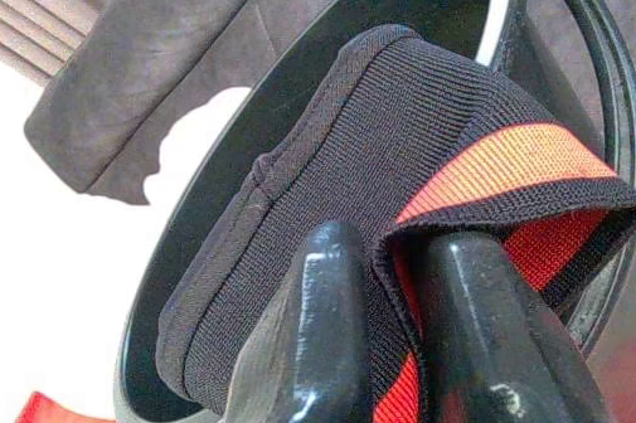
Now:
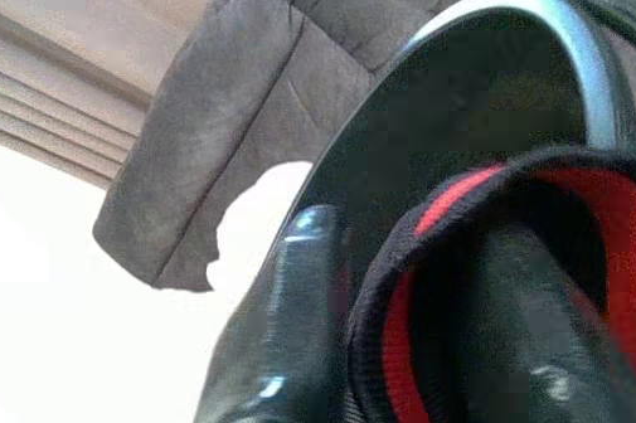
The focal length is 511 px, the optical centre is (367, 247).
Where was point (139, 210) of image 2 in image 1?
[79, 112]
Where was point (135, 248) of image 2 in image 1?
[70, 151]
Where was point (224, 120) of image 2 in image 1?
[185, 33]
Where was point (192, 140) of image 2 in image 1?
[146, 47]
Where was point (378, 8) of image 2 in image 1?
out of view
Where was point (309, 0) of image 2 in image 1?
out of view
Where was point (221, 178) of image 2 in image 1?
[172, 93]
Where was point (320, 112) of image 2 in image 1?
[284, 44]
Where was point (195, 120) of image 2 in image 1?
[154, 27]
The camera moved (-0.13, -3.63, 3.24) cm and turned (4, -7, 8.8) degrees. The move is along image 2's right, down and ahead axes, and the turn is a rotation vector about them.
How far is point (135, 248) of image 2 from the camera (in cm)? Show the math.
In image 1: (70, 151)
Lens distortion: small
Without the rotation = (70, 151) rotated by (-4, 7, -8.8) degrees = (142, 231)
Shift in y = 231 - 248 = -17 px
Pixels from centre = 231 - 247 = -16 px
Depth = (focal length * move down - pixels from centre * move ahead) / shift = (511 * (-3.63) - (-16) * 3.24) / (-17) = (-1854.93 - (-51.84)) / (-17) = -1803.09 / (-17) = 106.1 cm
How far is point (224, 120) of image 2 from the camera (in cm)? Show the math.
In image 1: (185, 33)
Lens distortion: small
Without the rotation = (185, 33) rotated by (-4, 7, -8.8) degrees = (230, 104)
Shift in y = 104 - 120 = -16 px
Pixels from centre = 104 - 247 = -143 px
Depth = (focal length * move down - pixels from centre * move ahead) / shift = (511 * (-3.63) - (-143) * 3.24) / (-16) = (-1854.93 - (-463.32)) / (-16) = -1391.61 / (-16) = 87.0 cm
